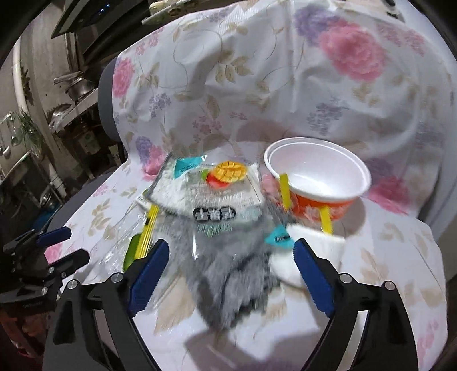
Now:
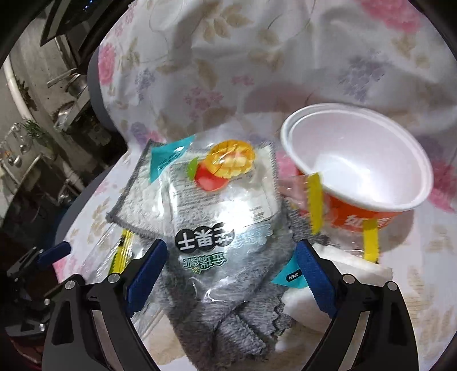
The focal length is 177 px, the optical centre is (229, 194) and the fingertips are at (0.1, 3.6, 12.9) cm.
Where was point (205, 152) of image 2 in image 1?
[213, 166]
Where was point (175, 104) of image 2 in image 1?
[183, 126]
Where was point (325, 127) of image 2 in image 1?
[295, 153]
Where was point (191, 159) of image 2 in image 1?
[203, 169]
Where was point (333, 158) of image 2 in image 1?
[301, 176]
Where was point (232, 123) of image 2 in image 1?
[227, 146]
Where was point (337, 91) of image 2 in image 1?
[306, 128]
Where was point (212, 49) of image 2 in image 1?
[220, 88]
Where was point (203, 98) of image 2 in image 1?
[206, 125]
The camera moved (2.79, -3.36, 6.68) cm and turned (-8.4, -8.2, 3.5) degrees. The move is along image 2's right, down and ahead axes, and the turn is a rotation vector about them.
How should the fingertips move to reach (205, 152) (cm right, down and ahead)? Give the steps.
In image 1: (213, 166)
Lens distortion: small
With the camera's turn undone = (213, 166) rotated by (8.4, 8.2, -3.5) degrees = (236, 139)
Disparity in x = 236 - 205 = 31 px
Pixels from centre = 236 - 229 = 7 px
Depth = (focal length * move right - pixels from centre * move ahead) / disparity = (177 * 2.79 - 7 * 6.68) / 31 = (493.83 - 46.76) / 31 = 447.07 / 31 = 14.4 cm
Right of the camera = (x - centre x) * depth / focal length = (205 - 229) * 14.4 / 177 = -2.0 cm
Down from the camera = (y - centre y) * depth / focal length = (152 - 194) * 14.4 / 177 = -3.4 cm
From the fingertips = (right, down, depth) - fingertips = (-2.0, -3.4, 14.4) - (0.1, 3.6, 12.9) = (-2.1, -7.0, 1.5) cm
Between the fingers? no
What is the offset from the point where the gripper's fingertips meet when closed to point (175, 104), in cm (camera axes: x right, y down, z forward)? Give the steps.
In image 1: (183, 126)
Lens distortion: too large to triangulate
Depth by eye ~ 22.9 cm
Right of the camera ~ -8.2 cm
Down from the camera ~ -13.4 cm
From the fingertips = (right, down, depth) - fingertips = (-8.2, -13.4, 22.9) - (0.1, 3.6, 12.9) = (-8.3, -17.0, 10.0) cm
Between the fingers? no
